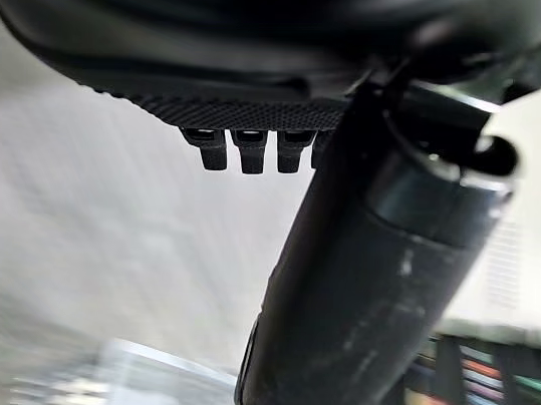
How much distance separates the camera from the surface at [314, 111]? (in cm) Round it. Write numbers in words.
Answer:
Eight centimetres.
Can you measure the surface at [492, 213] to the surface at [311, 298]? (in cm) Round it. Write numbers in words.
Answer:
Four centimetres.
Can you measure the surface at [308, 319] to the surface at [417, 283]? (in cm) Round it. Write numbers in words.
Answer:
Three centimetres.
